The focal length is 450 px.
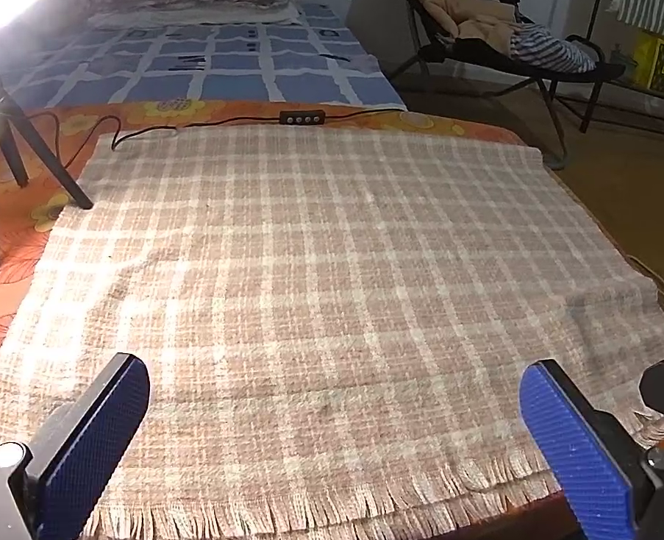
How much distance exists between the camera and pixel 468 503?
26.7cm

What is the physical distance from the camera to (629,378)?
1.175 feet

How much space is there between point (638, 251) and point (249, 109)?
43.26 inches

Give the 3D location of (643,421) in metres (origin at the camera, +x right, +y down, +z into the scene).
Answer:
(0.276, 0.141, 0.320)

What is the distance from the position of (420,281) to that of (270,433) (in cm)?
20.3

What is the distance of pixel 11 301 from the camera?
34.1 centimetres

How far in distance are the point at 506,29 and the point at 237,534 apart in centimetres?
133.0

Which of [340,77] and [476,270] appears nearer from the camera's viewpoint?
[476,270]

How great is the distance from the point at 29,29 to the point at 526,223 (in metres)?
1.399

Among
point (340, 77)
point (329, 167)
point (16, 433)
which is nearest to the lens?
point (16, 433)

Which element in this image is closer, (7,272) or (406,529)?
(406,529)

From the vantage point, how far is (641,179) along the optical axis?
142.3 centimetres

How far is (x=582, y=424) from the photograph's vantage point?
0.267ft

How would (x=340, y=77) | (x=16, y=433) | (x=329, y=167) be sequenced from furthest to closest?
(x=340, y=77) → (x=329, y=167) → (x=16, y=433)

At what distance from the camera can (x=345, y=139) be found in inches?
24.11

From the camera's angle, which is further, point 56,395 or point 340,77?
point 340,77

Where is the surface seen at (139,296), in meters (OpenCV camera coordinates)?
(-0.163, 0.024, 0.361)

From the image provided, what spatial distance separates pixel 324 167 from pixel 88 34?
3.524 feet

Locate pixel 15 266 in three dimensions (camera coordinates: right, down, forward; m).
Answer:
(-0.314, 0.003, 0.371)

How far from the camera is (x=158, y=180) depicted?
19.22 inches

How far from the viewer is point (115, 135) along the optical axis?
1.834 ft

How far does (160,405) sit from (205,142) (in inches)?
14.70

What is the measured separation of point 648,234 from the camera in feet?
3.776
